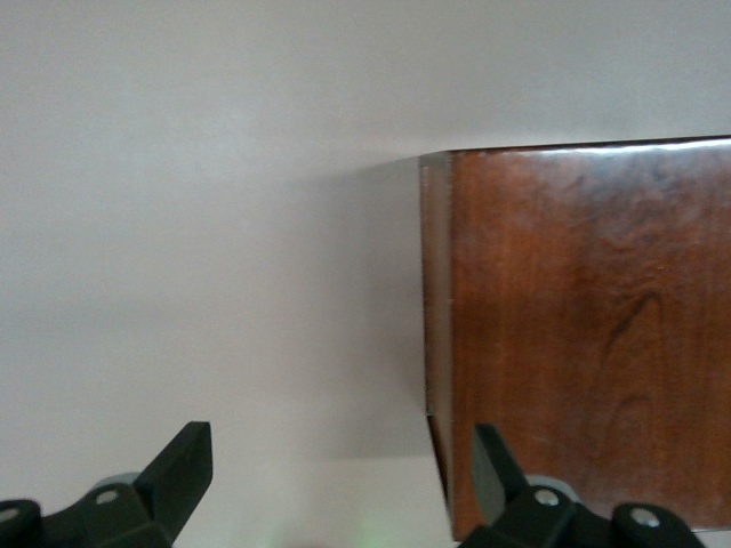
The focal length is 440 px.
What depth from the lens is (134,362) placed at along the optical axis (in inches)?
23.31

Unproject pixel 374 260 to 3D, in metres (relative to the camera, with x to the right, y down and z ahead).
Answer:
(0.006, -0.022, 0.554)

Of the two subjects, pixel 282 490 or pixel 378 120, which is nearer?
pixel 378 120

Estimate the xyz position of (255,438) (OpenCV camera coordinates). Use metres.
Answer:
(-0.159, 0.224, 0.618)

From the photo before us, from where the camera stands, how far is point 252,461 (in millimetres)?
627

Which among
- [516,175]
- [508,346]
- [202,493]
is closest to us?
[202,493]

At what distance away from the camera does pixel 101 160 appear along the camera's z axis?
1.734 feet

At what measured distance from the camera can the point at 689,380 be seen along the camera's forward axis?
0.362 metres

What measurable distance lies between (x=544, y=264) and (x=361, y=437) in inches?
15.34

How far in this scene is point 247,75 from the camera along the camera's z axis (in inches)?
19.86

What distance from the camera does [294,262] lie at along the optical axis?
1.824ft

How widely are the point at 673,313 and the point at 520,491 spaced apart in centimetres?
30.9

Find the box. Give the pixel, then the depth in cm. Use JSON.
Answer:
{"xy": [581, 331], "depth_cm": 35.1}

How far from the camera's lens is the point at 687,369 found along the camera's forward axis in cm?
36.0

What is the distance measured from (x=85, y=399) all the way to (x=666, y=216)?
707 millimetres

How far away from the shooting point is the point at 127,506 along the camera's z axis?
0.335 ft

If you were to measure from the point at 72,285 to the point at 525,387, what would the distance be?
1.828ft

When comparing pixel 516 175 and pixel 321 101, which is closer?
pixel 516 175
